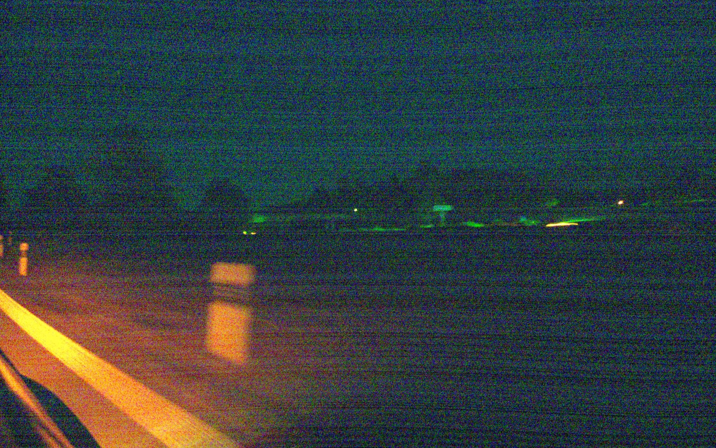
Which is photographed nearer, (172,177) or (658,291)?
(658,291)

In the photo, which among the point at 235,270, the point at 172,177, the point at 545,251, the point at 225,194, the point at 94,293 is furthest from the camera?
the point at 225,194

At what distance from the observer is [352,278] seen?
11094mm

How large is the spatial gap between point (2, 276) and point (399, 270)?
12.6 metres

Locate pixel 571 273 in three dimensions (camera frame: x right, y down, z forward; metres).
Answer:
(6.01, 1.36, 10.19)

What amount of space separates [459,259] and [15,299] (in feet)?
49.2

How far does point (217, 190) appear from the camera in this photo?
252 feet

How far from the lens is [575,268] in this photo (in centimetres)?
1198

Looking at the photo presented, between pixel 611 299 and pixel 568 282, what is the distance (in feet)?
6.45

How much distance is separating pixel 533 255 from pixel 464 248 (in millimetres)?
7915

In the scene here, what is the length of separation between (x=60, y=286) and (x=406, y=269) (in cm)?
1019

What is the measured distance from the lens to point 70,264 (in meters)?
16.4

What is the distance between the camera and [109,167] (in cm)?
3419

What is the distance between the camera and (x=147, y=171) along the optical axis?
3604 cm

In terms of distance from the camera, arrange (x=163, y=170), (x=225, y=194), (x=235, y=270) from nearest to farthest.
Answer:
(x=235, y=270), (x=163, y=170), (x=225, y=194)

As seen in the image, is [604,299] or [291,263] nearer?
[604,299]

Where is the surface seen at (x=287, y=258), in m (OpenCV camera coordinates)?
(-3.49, 1.88, 20.00)

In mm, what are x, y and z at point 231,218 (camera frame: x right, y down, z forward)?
(-21705, -801, 66800)

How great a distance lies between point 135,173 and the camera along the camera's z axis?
35533 millimetres

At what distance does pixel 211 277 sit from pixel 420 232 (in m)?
36.7

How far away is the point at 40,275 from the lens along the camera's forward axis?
12108 mm

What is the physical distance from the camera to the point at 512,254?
58.9 feet

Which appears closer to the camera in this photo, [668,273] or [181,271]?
[668,273]
